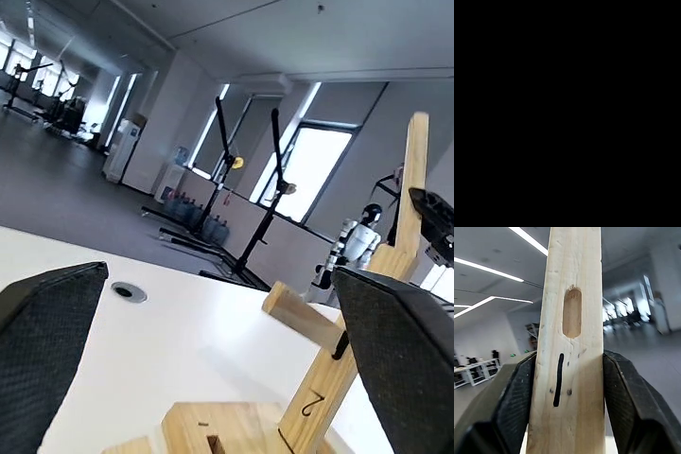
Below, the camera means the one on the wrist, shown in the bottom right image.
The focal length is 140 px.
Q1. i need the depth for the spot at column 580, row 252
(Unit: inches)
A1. 4.1

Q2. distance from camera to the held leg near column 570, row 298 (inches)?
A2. 3.9

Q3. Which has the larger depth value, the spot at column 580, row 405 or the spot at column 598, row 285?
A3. spot at column 598, row 285

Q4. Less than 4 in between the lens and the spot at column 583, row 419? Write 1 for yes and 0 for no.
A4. 1

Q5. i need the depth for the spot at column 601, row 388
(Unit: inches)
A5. 3.1

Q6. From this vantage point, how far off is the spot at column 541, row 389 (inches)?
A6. 3.0

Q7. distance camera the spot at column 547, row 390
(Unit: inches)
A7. 3.0

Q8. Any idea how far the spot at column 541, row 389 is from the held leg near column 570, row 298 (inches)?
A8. 2.4

